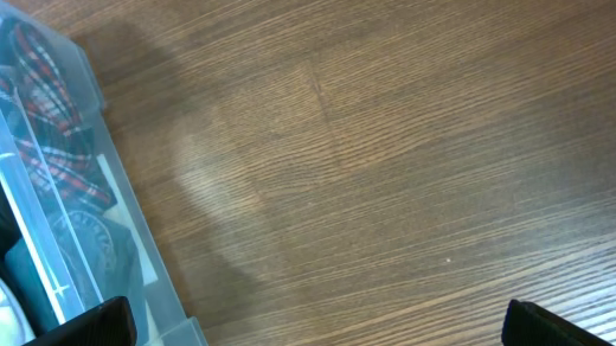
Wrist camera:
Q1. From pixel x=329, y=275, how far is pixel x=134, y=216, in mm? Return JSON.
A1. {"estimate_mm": 170}

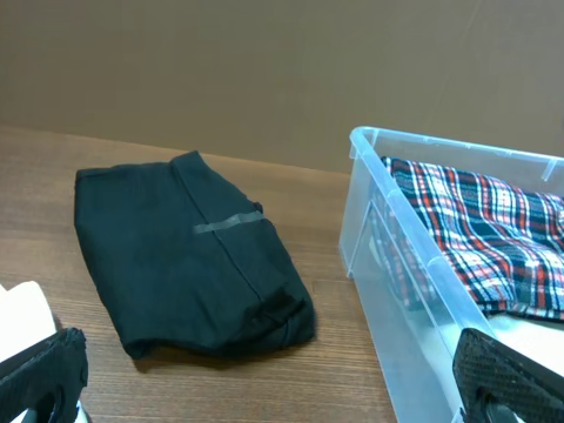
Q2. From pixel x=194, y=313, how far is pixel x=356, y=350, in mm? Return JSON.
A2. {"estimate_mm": 139}

